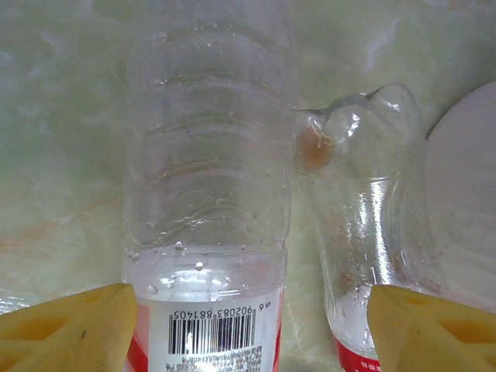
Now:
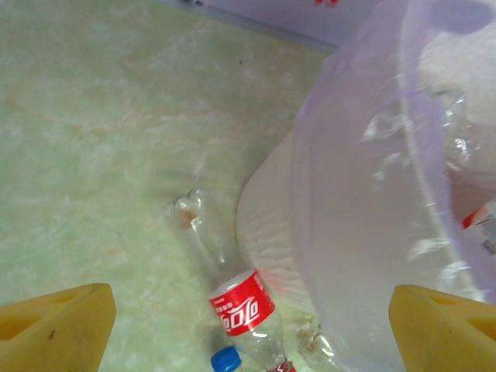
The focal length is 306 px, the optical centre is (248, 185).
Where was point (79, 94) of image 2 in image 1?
out of view
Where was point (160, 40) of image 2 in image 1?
out of view
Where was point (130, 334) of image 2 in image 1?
hidden
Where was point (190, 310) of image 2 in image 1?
[282, 325]
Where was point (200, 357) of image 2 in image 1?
out of view
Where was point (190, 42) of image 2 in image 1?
out of view
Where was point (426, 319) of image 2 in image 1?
on the gripper
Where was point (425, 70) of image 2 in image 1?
out of view
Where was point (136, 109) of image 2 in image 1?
out of view
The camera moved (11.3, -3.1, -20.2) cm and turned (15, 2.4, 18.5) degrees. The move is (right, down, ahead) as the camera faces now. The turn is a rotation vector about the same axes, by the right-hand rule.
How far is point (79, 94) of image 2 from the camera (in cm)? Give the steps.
In image 1: out of view, so can't triangulate
Depth ~ 37.7 cm
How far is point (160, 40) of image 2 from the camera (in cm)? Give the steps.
In image 1: out of view, so can't triangulate
Depth ~ 43.5 cm
